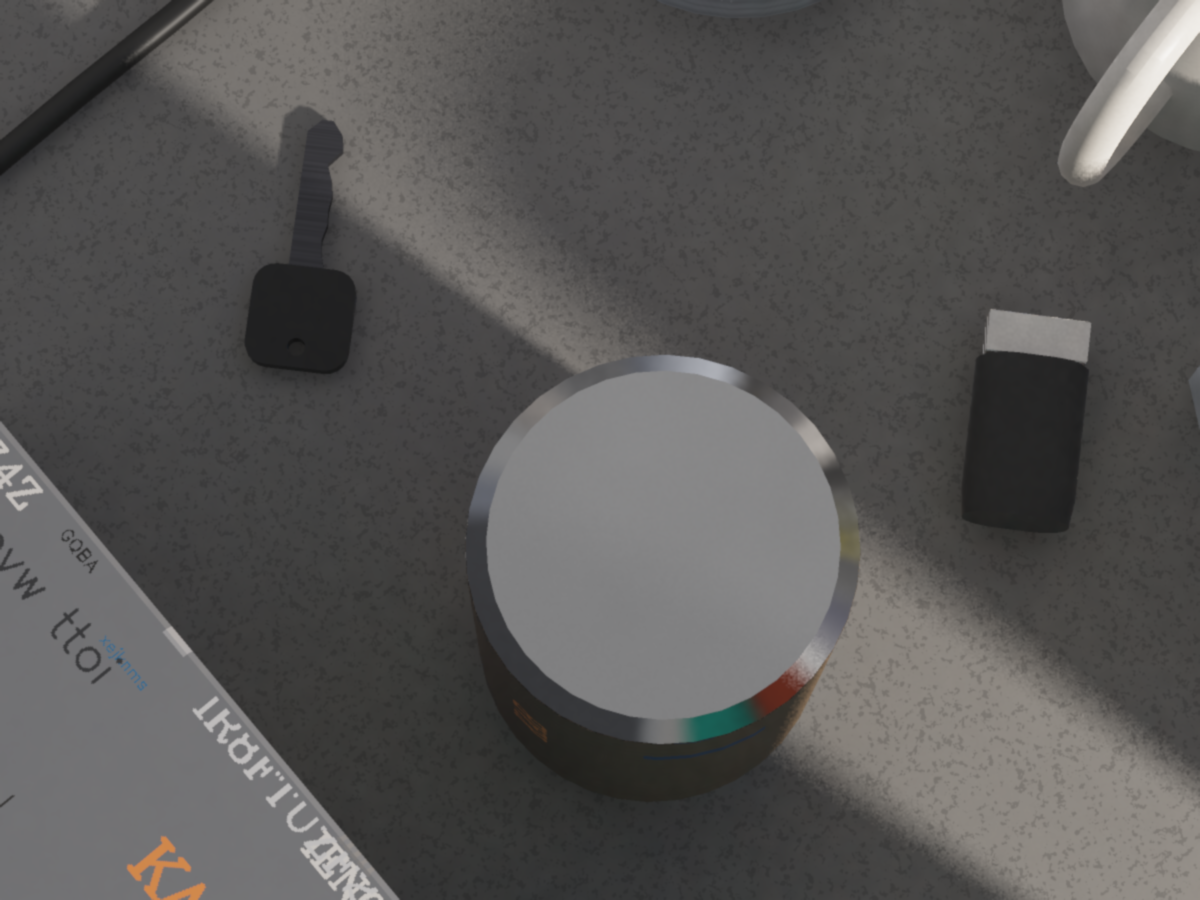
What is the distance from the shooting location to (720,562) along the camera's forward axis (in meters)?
0.660

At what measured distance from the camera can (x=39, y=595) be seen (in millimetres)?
471

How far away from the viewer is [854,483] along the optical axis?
2.545 ft

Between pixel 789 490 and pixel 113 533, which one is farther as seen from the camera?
pixel 113 533

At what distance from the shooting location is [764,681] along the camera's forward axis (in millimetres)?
656

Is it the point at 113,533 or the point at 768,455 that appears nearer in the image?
the point at 768,455

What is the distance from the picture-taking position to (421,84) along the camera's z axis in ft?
2.603

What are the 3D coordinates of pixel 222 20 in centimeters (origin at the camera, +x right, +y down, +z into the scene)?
(-8.5, -9.6, 79.6)

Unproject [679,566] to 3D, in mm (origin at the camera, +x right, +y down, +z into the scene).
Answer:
(15, 22, 660)

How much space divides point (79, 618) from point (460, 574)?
30.3 centimetres

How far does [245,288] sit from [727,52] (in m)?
0.120

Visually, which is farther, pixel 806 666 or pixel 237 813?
pixel 806 666

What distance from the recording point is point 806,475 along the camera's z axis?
2.178 feet

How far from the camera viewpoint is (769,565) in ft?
2.166

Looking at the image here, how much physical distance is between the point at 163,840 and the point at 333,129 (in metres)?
0.346

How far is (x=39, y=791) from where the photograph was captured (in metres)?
0.466

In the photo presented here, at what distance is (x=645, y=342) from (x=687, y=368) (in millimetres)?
113
